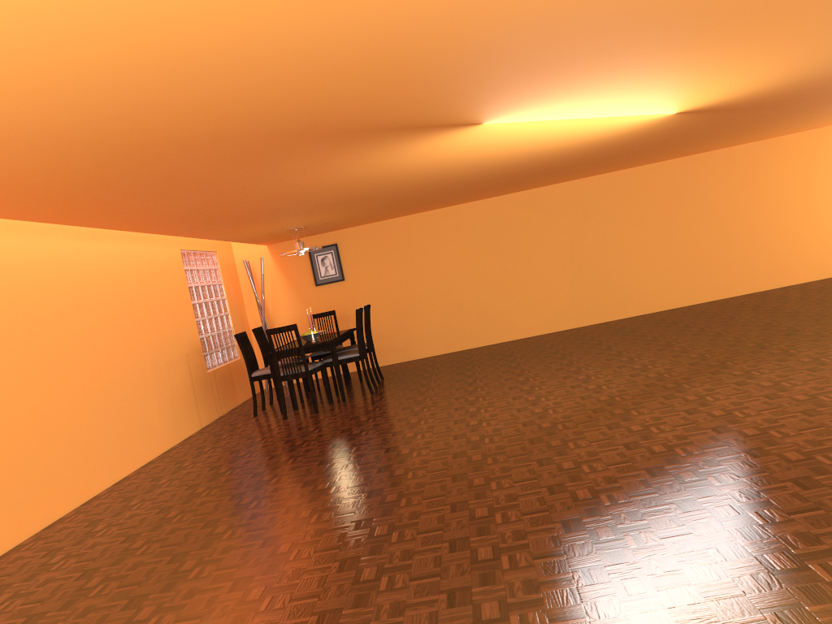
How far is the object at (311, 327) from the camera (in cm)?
683.2
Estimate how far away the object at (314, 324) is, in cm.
737.7
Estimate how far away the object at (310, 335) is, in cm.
710.5
